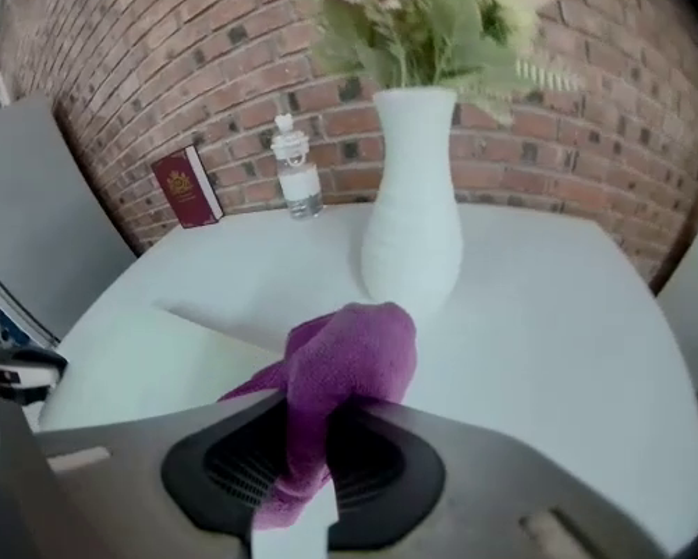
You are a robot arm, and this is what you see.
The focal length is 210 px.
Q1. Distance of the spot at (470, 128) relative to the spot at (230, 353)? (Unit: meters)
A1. My estimate is 0.547 m.

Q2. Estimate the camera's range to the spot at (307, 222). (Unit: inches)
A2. Approximately 17.0 in.

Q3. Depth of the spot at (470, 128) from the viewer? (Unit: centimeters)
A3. The depth is 34.1 cm.

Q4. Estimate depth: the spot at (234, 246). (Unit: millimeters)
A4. It's about 398 mm away.

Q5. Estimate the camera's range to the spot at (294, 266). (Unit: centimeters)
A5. About 32.5 cm.

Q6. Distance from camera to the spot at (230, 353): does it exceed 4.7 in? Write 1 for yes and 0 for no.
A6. 1

